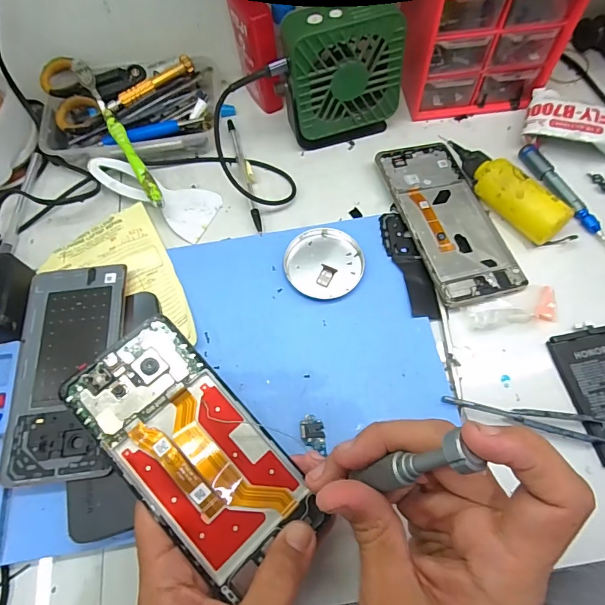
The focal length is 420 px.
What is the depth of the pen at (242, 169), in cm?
40.1
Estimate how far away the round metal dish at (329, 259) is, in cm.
35.5
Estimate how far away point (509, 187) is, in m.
0.35
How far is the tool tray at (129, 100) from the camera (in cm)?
41.5
